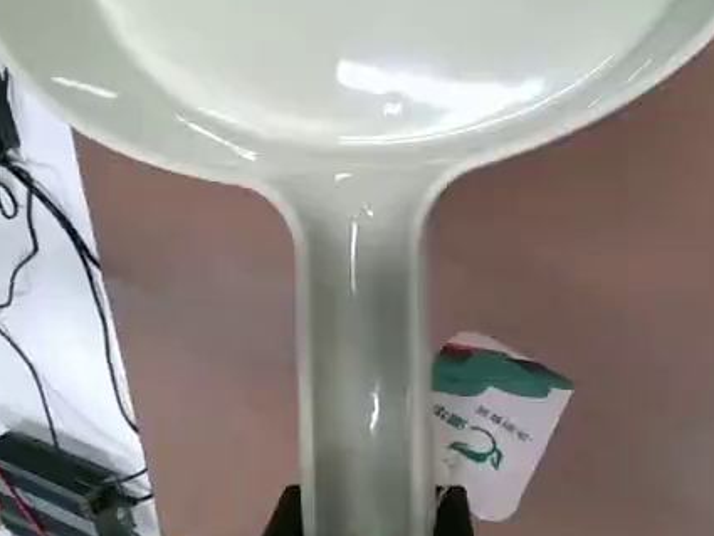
Input: How far back from the lens is the point at 355,111 in centimetres?
Output: 19
Input: Which object has the greater depth, the point at 472,37 or the point at 110,294?
Output: point at 110,294
Input: Which is farther from the spot the photo was taken from, the point at 555,21 or the point at 536,432?
Output: point at 536,432
Input: What's the straight distance from the point at 110,294 over to the point at 536,432 in centimetres?
Output: 48
